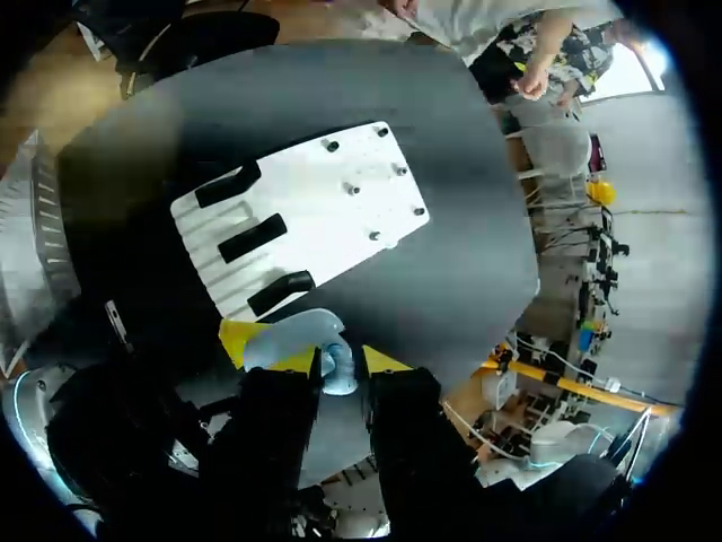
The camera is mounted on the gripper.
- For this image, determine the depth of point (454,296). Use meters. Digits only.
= 0.366
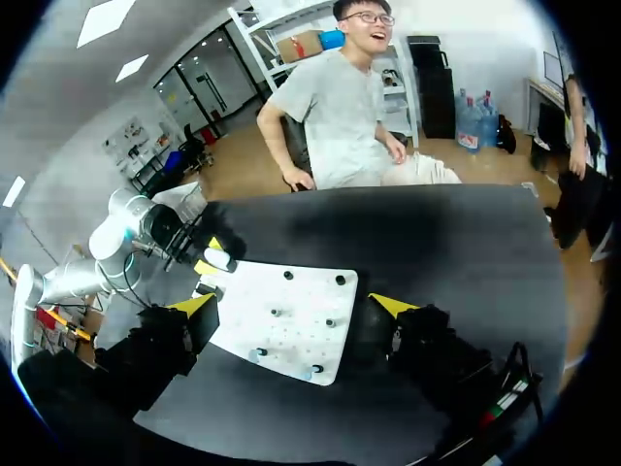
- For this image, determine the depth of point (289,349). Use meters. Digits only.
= 0.232
